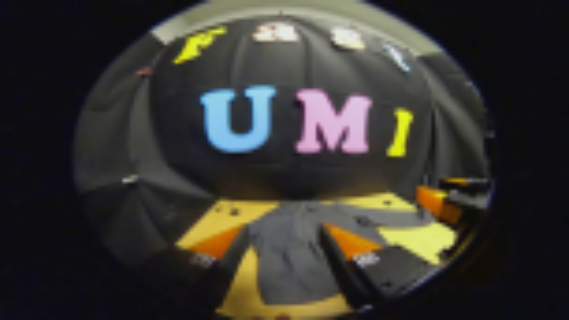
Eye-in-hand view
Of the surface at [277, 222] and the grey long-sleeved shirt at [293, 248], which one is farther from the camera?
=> surface at [277, 222]
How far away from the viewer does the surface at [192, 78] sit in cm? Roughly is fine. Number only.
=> 47
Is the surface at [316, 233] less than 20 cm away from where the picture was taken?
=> no
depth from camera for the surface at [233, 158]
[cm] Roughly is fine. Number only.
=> 62
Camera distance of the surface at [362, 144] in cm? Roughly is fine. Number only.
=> 59
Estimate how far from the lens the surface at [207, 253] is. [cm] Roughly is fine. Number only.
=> 8
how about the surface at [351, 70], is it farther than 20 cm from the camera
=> yes
